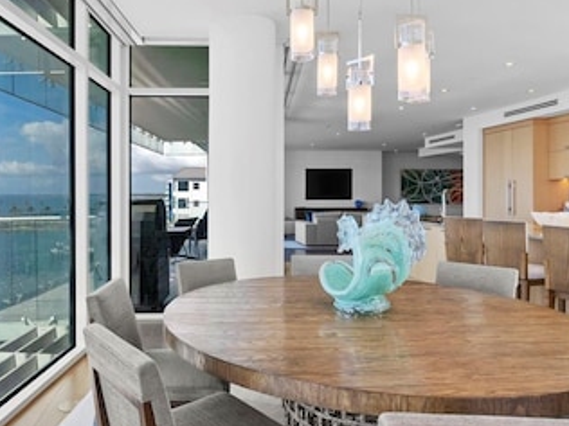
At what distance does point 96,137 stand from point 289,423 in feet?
9.40

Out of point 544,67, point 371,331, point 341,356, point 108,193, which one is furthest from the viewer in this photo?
point 544,67

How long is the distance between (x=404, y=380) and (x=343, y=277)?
764 millimetres

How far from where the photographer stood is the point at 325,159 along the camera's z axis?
51.4 ft

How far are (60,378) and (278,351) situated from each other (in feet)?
7.81

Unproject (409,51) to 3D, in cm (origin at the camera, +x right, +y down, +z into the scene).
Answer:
(52, -70, 238)

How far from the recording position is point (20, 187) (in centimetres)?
295

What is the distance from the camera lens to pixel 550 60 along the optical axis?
234 inches

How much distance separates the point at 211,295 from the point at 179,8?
2522 mm

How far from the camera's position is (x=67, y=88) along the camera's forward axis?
3.55 meters

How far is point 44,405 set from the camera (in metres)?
2.80

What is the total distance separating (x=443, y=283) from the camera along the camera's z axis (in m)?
3.02

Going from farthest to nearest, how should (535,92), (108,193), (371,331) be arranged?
1. (535,92)
2. (108,193)
3. (371,331)

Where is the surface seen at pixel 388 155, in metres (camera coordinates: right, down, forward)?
(2.95, -1.73, 16.33)

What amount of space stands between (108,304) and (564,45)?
16.9 feet

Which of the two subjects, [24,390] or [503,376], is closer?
[503,376]

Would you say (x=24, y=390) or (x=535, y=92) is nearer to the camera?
(x=24, y=390)

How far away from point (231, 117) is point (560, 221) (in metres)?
2.73

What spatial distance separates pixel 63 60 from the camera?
3.29 metres

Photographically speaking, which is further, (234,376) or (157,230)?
(157,230)

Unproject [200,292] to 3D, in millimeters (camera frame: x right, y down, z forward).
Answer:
(-367, 336, 2224)

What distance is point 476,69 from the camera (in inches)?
243

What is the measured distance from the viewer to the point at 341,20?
14.0ft
